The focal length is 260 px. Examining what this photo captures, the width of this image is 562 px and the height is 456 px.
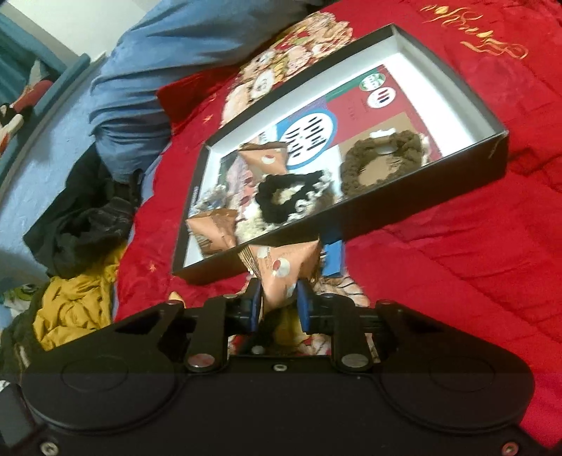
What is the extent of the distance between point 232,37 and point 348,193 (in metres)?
0.526

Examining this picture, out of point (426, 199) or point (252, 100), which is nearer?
point (426, 199)

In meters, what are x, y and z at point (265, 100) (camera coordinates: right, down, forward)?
(-0.018, -0.161, 0.324)

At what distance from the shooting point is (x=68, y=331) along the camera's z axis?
0.369 meters

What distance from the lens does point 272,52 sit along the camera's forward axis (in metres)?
0.500

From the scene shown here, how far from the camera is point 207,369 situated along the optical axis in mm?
52

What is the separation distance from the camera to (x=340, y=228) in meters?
0.180

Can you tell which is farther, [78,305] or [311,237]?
[78,305]

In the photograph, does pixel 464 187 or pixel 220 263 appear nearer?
pixel 464 187

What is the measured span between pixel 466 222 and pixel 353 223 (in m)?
0.079

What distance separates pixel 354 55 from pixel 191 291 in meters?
0.340

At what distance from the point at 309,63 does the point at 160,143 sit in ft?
1.680

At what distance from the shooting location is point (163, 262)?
363 mm

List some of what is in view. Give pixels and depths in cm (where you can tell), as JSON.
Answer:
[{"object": "black scrunchie", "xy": [292, 203], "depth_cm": 19.8}, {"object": "tan triangular packet", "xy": [281, 270]}, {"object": "box", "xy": [422, 189], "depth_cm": 14.3}, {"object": "brown scrunchie", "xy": [383, 165], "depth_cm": 19.3}]

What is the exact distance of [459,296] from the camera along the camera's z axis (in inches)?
4.85

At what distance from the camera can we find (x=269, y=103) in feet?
1.068

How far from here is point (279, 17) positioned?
463 millimetres

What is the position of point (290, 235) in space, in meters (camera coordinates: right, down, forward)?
(0.008, 0.011, 0.190)
